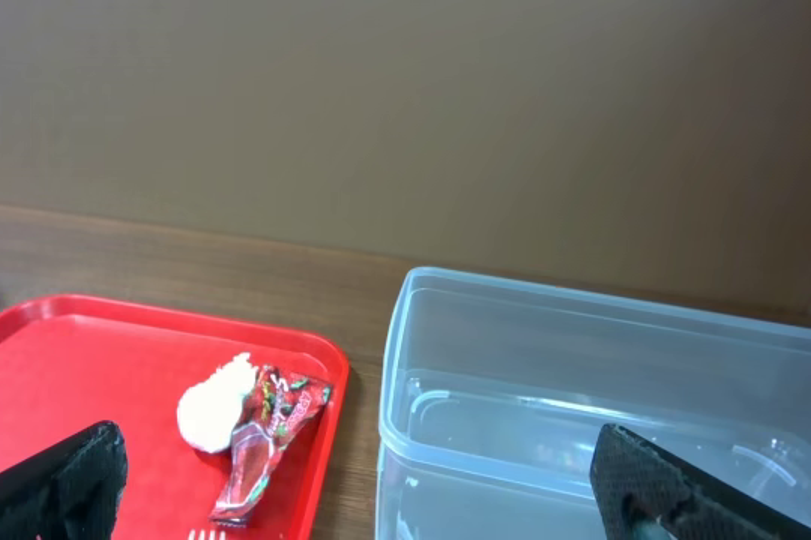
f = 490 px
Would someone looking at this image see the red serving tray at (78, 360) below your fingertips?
no
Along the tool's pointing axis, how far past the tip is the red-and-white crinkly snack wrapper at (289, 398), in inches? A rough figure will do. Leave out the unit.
8
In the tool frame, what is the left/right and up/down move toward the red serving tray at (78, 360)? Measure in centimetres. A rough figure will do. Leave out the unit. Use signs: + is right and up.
[-23, -16]
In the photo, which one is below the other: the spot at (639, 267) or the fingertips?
the fingertips
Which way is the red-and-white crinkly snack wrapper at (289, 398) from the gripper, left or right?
left
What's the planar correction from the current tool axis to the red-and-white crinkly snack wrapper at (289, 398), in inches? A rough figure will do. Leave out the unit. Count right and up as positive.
[-2, -6]
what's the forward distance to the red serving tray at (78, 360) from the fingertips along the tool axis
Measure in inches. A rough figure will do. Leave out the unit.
10
